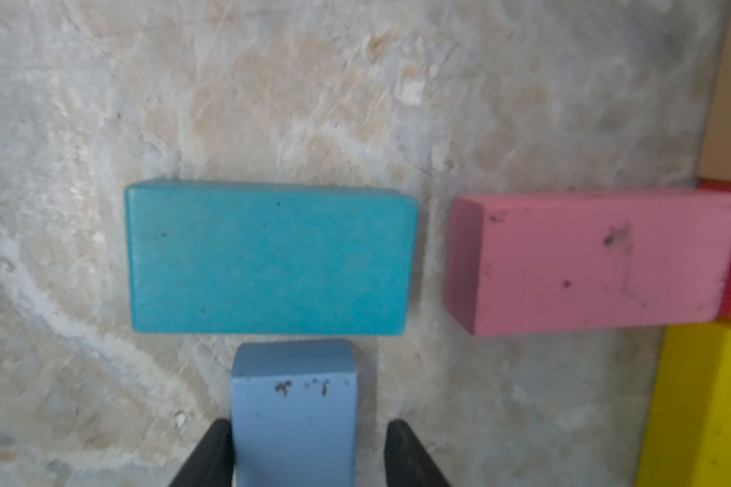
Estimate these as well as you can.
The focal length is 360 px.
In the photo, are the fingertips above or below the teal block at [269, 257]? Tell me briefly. The fingertips appear below the teal block at [269, 257] in the photo.
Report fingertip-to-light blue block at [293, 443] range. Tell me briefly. Estimated at 1.2cm.
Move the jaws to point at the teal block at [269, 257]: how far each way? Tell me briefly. Just 1.0cm left and 4.9cm up.
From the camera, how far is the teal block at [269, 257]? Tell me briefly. I'd say 7.7cm.
